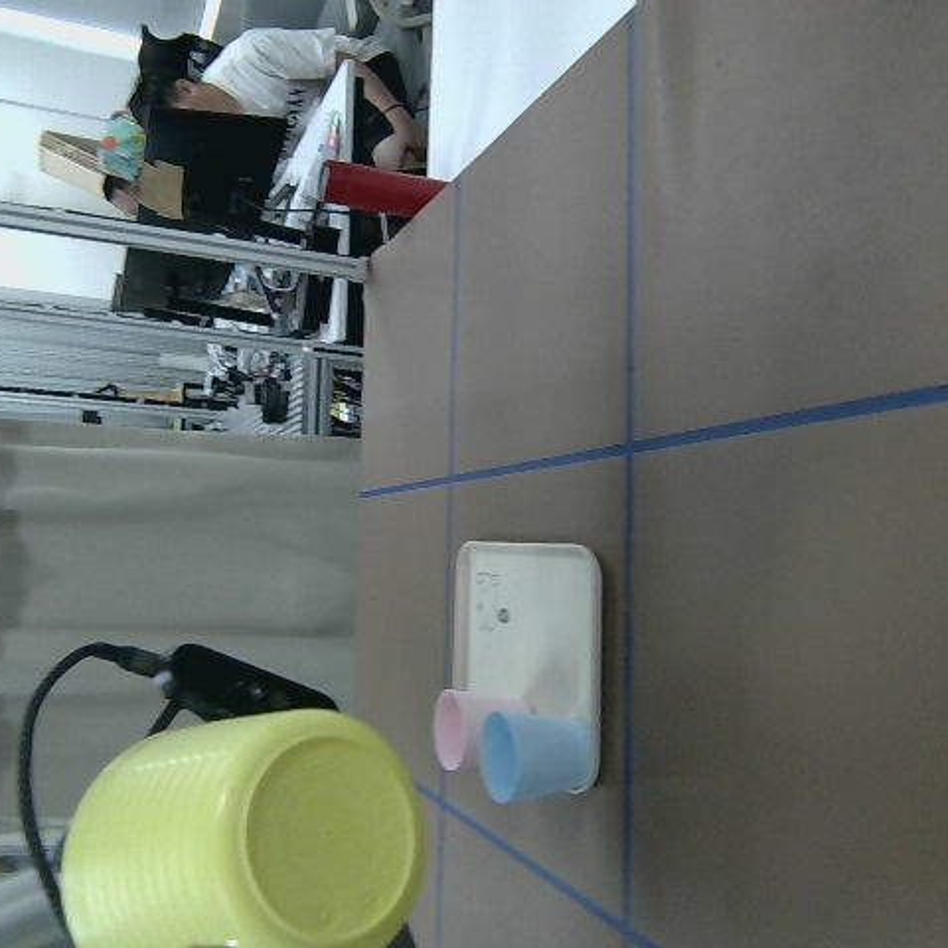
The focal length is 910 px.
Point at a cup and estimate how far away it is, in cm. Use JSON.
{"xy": [538, 755], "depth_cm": 77.2}
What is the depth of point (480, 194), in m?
1.127
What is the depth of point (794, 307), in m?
0.607
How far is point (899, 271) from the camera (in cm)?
53.0
